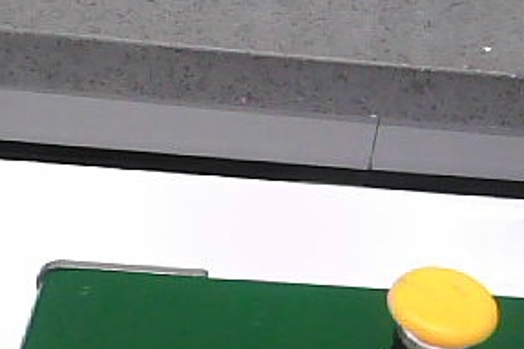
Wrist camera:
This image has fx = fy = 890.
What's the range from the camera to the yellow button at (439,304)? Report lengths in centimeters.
31.1
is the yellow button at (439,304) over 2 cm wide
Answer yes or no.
Yes.
